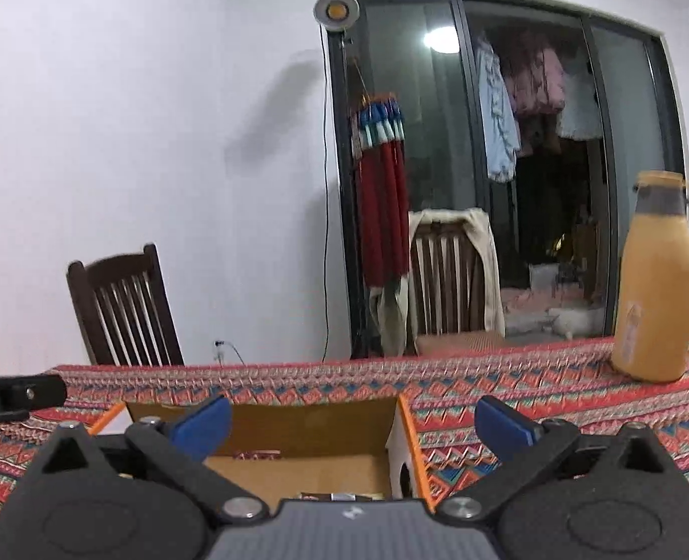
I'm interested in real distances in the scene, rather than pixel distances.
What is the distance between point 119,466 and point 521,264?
12.181ft

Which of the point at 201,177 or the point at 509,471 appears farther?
the point at 201,177

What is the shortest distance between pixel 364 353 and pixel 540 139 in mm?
2390

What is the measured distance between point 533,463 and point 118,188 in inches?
48.44

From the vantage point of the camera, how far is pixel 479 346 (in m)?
1.382

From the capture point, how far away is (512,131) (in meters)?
2.265

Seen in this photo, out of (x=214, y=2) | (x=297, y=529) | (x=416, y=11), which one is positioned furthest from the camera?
(x=416, y=11)

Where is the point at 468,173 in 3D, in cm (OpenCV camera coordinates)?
(66.3, -58.3, 188.4)

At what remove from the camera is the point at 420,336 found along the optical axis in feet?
5.068

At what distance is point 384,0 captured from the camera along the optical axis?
1709 mm

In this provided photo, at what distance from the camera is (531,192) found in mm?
3183

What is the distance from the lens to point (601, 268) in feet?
9.563

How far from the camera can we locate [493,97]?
214.3 cm

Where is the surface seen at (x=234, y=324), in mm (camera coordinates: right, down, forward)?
(-562, 220, 1849)

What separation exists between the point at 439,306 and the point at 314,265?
68.0 cm

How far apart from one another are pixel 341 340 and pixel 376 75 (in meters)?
1.486

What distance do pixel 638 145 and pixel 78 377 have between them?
283.3 centimetres

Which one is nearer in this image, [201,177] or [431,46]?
[201,177]

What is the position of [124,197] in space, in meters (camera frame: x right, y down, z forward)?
(-0.697, -0.274, 1.023)

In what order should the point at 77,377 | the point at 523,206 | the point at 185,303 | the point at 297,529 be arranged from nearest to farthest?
the point at 297,529, the point at 77,377, the point at 185,303, the point at 523,206

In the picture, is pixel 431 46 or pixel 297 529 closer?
pixel 297 529

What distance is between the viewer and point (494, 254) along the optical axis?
1.514m

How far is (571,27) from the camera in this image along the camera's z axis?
5.698ft
